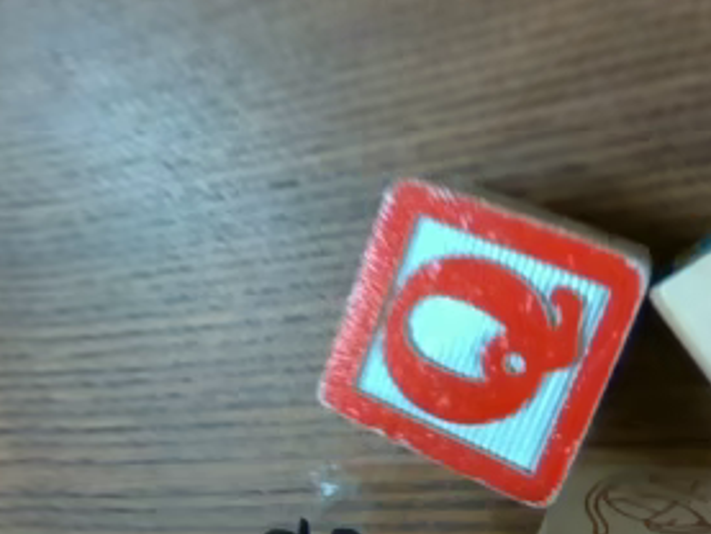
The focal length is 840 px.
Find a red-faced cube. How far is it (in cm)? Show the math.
Pixel: (494, 299)
Opposite edges: (353, 295), (605, 382)
Apparent size = √((605 - 353)² + (382 - 295)²) = 267 px
Real size ≈ 2.9 cm
Depth = focal length · real size / apparent size = 840 · 2.9 / 267 = 9.1 cm
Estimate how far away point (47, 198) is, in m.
0.152
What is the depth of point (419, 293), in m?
0.094
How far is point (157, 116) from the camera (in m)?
0.142
